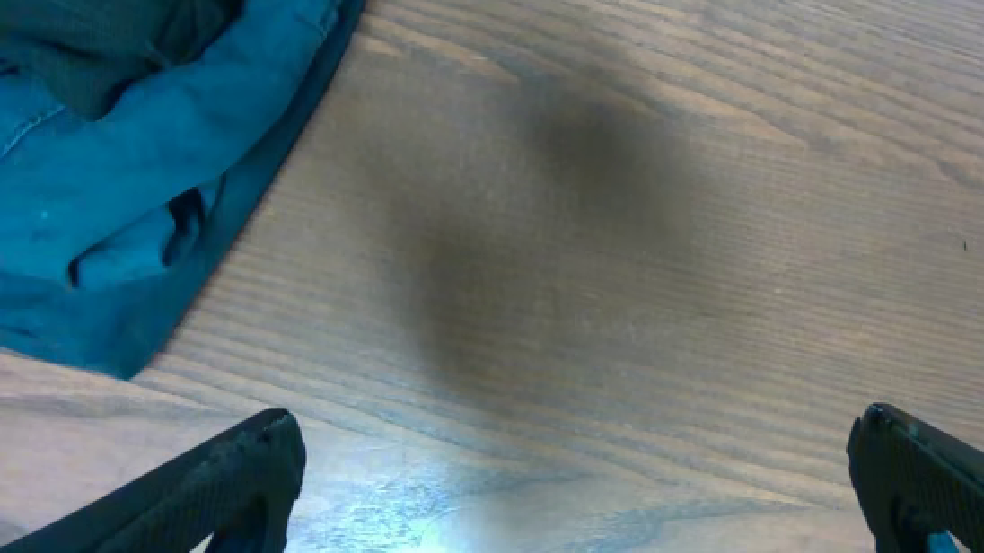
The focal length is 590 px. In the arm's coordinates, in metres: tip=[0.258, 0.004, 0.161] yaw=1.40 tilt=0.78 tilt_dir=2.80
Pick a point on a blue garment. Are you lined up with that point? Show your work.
Blue garment: at (162, 158)
Going straight down, the gripper lands at: (509, 423)
Error right in the image ≈ -0.132 m
Error up in the image ≈ 0.090 m
Image right, in the arm's axes = (cos(yaw), sin(yaw)) = (cos(1.40), sin(1.40)) = (0.170, 0.985)
Image up, in the arm's axes = (-sin(yaw), cos(yaw)) = (-0.985, 0.170)
Move = error right × image right + error up × image up = -0.132 × (0.170, 0.985) + 0.090 × (-0.985, 0.170) = (-0.111, -0.115) m
Goal = tip + move = (0.258, 0.004) + (-0.111, -0.115) = (0.147, -0.111) m
Length of the move = √((-0.111)² + (-0.115)²) = 0.160 m
Lined up (within 0.02 m)? 0.160 ≥ 0.02, so no
